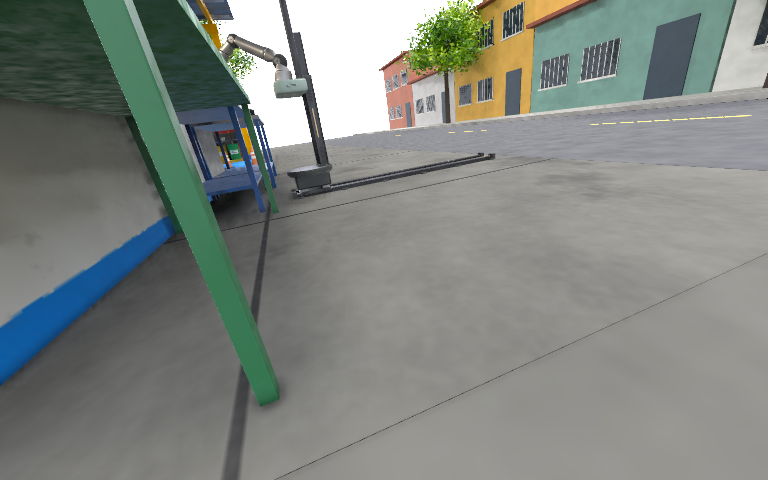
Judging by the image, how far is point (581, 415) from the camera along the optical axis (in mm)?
474

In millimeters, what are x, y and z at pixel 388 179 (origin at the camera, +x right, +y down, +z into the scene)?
(44, -596, 2738)

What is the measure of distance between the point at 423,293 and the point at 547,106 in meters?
15.198

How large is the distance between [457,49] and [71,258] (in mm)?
18513

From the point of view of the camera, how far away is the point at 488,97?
15841 mm

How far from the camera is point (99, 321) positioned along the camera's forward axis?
0.981m

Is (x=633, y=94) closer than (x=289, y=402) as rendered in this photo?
No

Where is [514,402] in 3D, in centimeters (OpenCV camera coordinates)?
(24.0, 29.8, 51.1)

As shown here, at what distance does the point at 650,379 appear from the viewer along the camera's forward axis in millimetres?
516

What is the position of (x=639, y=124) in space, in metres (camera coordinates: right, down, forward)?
(3.873, -1.751, 4.215)

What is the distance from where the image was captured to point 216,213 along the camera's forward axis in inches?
95.09

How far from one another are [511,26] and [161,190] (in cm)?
1696.8

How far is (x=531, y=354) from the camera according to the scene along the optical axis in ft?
1.972

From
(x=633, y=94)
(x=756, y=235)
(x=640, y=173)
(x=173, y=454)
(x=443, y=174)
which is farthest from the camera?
(x=633, y=94)

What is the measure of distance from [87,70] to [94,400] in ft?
2.932

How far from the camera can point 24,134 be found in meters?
1.007

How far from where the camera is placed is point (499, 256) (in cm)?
102.2

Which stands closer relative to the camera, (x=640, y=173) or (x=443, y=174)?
(x=640, y=173)

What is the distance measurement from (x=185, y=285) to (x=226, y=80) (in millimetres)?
868

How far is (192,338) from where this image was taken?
81.7 cm

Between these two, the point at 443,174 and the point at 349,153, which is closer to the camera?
the point at 443,174

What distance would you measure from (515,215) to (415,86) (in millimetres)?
25302

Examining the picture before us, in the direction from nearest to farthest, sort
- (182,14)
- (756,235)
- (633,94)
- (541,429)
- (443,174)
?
(541,429)
(182,14)
(756,235)
(443,174)
(633,94)
